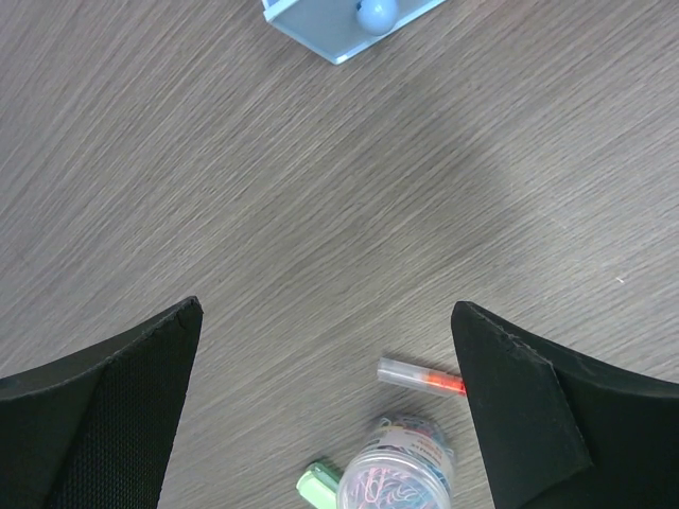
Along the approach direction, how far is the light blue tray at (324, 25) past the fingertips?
About 0.122 m, forward only.

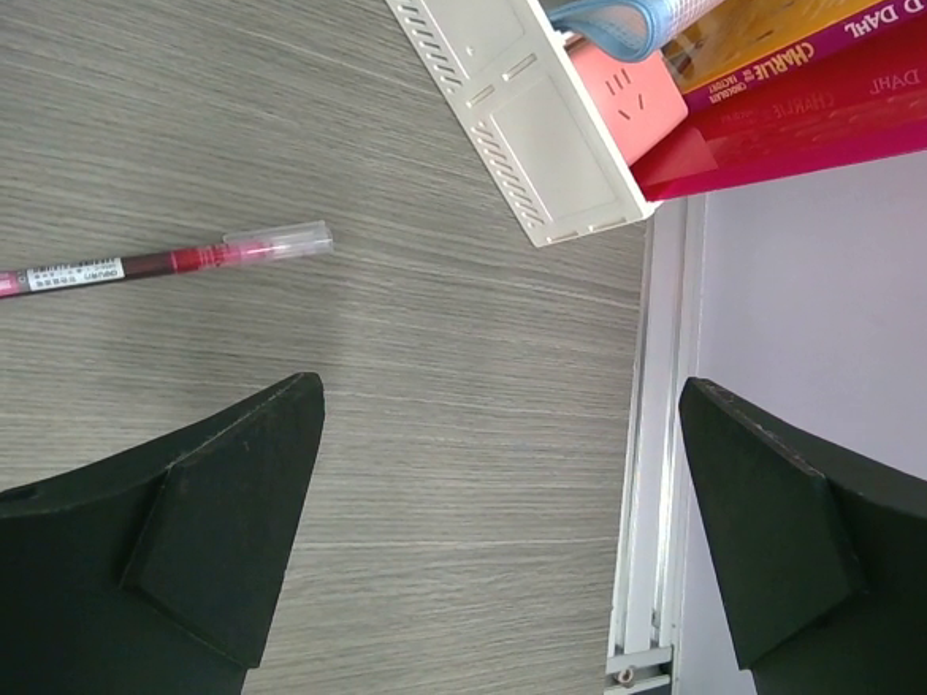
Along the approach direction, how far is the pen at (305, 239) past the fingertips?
About 0.118 m, forward only.

